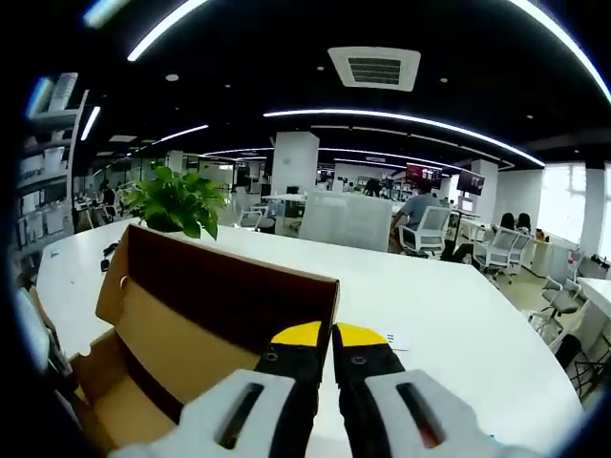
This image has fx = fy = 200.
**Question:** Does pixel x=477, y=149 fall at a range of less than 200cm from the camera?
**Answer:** no

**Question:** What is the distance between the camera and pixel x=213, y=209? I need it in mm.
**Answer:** It's about 591mm away.

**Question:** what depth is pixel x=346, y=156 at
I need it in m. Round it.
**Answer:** Looks like 4.85m.

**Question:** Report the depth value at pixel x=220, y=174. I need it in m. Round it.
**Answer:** 5.03m from the camera.

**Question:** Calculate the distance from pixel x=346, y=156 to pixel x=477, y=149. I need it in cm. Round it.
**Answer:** Around 353cm.

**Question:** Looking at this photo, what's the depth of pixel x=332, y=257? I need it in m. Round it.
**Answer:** Estimated at 0.80m.

